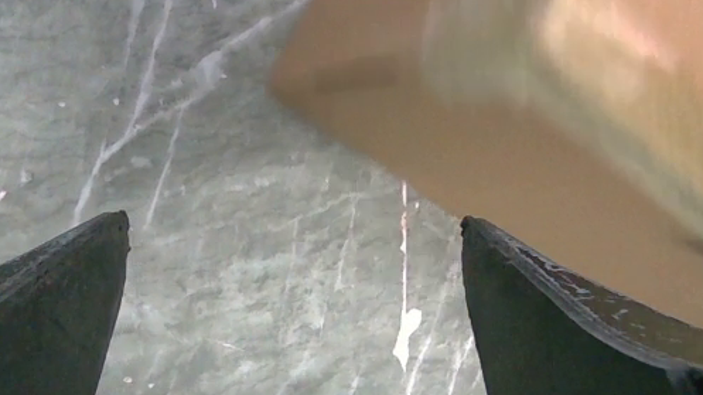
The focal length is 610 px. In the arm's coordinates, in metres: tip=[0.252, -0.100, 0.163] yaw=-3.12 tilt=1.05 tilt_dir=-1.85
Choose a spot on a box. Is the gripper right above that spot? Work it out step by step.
Box: pixel (484, 155)
Going straight down, the gripper lands at: (156, 216)
Gap right in the picture: about 0.097 m
Gap up in the picture: about 0.025 m
Picture right, in the arm's axes = (cos(yaw), sin(yaw)) = (cos(-3.12), sin(-3.12)) = (-1.000, -0.022)
Picture up, in the arm's axes = (-sin(yaw), cos(yaw)) = (0.022, -1.000)
Move = gap right * picture right + gap up * picture up = 0.097 * (-1.000, -0.022) + 0.025 * (0.022, -1.000) = (-0.096, -0.027) m
Target = tip + move = (0.252, -0.100) + (-0.096, -0.027) = (0.156, -0.127) m
Distance to move = sqrt((-0.096)^2 + (-0.027)^2) = 0.100 m
Lined up (within 0.02 m)? 0.100 >= 0.02, so no
